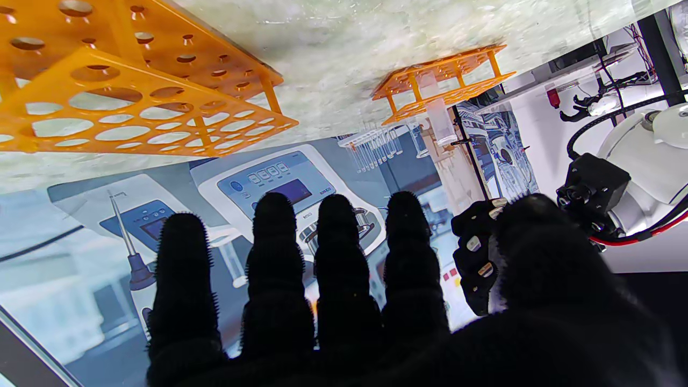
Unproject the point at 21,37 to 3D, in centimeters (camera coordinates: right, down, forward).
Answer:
(-15.9, -7.8, 14.1)

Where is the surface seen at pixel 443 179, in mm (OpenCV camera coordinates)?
(503, -75, 1453)

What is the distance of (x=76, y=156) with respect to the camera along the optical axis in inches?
12.76

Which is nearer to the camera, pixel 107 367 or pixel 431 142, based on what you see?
pixel 107 367

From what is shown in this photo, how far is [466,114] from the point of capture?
172.7cm

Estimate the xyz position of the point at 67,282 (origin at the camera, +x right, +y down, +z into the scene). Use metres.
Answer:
(-0.436, 0.140, 0.459)

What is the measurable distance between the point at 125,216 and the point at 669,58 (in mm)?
1527

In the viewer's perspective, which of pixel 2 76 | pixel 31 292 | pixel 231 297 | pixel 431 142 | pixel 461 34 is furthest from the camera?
pixel 431 142

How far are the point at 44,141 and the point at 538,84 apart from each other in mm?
1988

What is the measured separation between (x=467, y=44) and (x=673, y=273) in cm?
446.1

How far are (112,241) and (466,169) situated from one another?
5.416ft

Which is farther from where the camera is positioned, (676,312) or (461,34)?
(676,312)

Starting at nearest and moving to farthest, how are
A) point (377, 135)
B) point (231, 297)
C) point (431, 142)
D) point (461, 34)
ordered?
point (461, 34), point (231, 297), point (377, 135), point (431, 142)

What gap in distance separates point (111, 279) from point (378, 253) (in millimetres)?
729

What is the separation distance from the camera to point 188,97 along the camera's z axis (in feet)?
0.551

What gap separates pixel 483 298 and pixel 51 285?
1.986 ft

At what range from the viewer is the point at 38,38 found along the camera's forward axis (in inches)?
5.74

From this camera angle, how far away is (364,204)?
105.1 centimetres

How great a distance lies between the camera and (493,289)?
256mm

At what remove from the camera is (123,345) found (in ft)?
1.575

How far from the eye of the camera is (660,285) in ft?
10.278

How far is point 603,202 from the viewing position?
240 mm

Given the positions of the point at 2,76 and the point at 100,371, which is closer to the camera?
the point at 2,76
